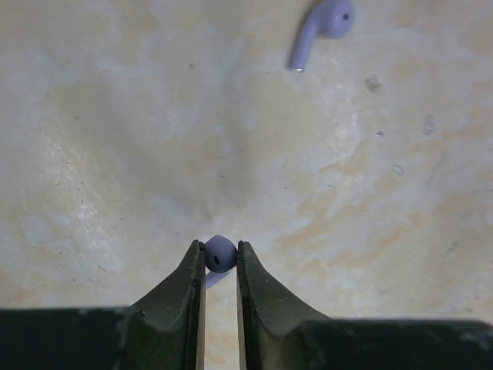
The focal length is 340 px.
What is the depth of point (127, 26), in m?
0.133
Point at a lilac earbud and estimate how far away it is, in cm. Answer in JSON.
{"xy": [220, 247], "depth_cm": 14.1}
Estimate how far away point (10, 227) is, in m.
0.164
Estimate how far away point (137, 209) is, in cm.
16.6
